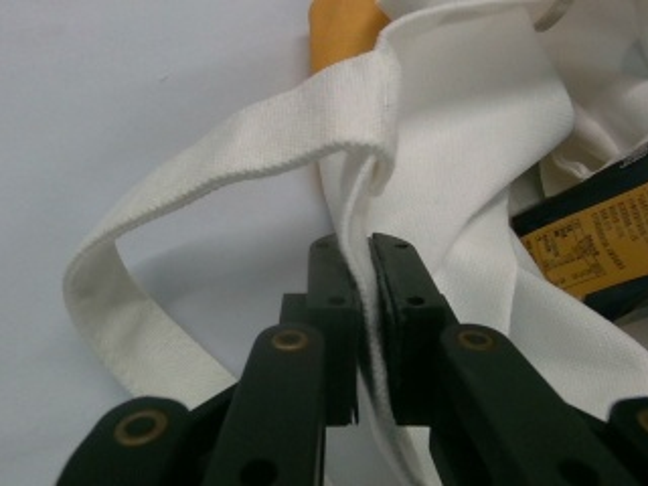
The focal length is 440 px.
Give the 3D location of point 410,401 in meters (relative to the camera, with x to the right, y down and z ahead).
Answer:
(0.016, 0.029, 0.080)

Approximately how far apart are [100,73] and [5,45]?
0.035 metres

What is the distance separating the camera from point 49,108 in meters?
0.162

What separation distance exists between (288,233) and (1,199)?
0.328ft

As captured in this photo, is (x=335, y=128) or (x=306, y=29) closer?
(x=335, y=128)

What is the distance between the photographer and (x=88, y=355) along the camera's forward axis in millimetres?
135

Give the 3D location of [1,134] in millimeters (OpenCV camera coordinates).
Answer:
(-114, -38, 152)

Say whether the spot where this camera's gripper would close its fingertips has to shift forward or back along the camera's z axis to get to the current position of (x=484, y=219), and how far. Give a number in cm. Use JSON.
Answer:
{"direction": "forward", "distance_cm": 2.7}

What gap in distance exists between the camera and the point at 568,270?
0.148 meters

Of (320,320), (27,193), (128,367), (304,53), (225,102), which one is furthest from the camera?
(304,53)

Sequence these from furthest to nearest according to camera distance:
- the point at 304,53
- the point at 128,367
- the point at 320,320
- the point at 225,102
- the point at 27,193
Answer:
the point at 304,53, the point at 225,102, the point at 27,193, the point at 128,367, the point at 320,320

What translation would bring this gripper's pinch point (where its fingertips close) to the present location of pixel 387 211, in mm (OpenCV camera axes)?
(11, -17, 14)

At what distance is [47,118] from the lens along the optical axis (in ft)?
0.526

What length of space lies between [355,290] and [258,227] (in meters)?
0.092

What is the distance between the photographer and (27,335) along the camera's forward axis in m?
0.133

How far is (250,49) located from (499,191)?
0.132m

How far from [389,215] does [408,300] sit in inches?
2.02

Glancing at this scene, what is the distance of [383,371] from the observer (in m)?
0.084

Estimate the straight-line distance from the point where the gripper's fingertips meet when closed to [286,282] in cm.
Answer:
5.9

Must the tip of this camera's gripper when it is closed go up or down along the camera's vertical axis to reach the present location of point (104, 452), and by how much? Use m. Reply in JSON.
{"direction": "down", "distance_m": 0.017}

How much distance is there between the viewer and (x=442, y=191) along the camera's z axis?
0.135 metres

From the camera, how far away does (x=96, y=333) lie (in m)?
0.111

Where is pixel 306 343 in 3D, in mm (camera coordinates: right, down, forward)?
(-3, 16, 70)

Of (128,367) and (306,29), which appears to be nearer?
(128,367)

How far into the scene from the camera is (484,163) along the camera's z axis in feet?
0.465

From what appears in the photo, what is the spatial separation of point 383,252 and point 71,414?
0.350 ft
